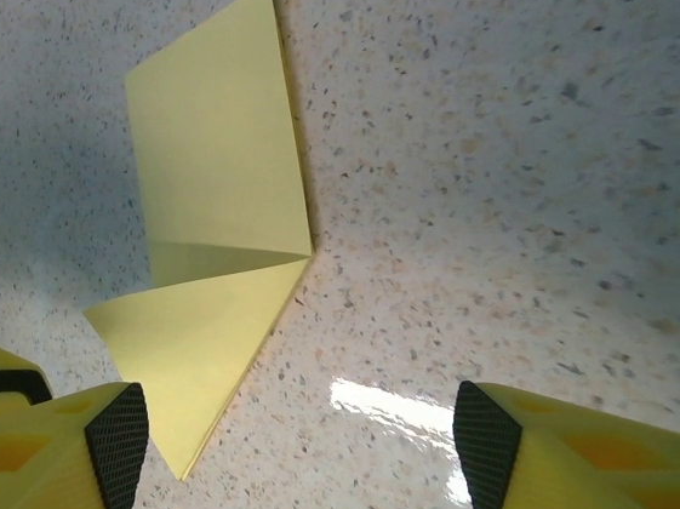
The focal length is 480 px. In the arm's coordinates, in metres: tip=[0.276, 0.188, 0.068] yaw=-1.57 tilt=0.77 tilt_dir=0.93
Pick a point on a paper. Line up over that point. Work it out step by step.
Paper: pixel (226, 219)
Where the gripper would land: (427, 340)
Offset right in the picture ≈ -0.084 m
Offset up in the picture ≈ 0.036 m
Picture right, in the arm's axes = (cos(yaw), sin(yaw)) = (cos(-1.57), sin(-1.57)) = (0.001, -1.000)
Picture up, in the arm's axes = (-sin(yaw), cos(yaw)) = (1.000, 0.001)
Move = offset right × picture right + offset up × picture up = -0.084 × (0.001, -1.000) + 0.036 × (1.000, 0.001) = (0.036, 0.084) m
Target = tip + move = (0.276, 0.188) + (0.036, 0.084) = (0.312, 0.272) m
Length of the move = √(0.036² + 0.084²) = 0.091 m
Lined up before the move (within 0.02 m)? 0.091 ≥ 0.02, so no
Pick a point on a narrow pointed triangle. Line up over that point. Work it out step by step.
Narrow pointed triangle: pixel (186, 339)
Where the gripper would land: (427, 340)
Offset right in the picture ≈ -0.092 m
Offset up in the picture ≈ -0.010 m
Picture right, in the arm's axes = (cos(yaw), sin(yaw)) = (cos(-1.57), sin(-1.57)) = (0.001, -1.000)
Picture up, in the arm's axes = (-sin(yaw), cos(yaw)) = (1.000, 0.001)
Move = offset right × picture right + offset up × picture up = -0.092 × (0.001, -1.000) + (-0.010) × (1.000, 0.001) = (-0.010, 0.092) m
Target = tip + move = (0.276, 0.188) + (-0.010, 0.092) = (0.266, 0.280) m
Length of the move = √((-0.010)² + 0.092²) = 0.093 m
Lined up before the move (within 0.02 m)? 0.093 ≥ 0.02, so no
